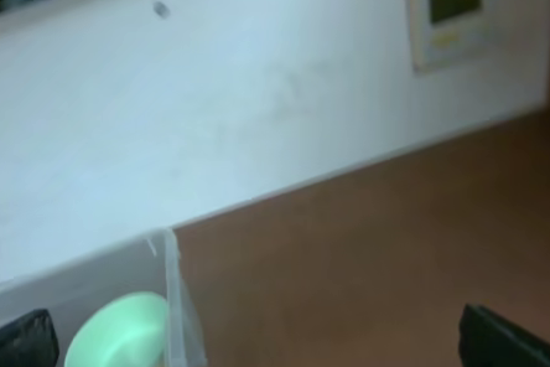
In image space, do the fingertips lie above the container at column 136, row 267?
No.
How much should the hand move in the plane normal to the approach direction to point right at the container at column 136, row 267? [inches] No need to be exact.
It's 5 inches to the left and 8 inches down in the gripper's frame.
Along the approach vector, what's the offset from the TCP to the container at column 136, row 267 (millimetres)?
Around 301 millimetres forward.
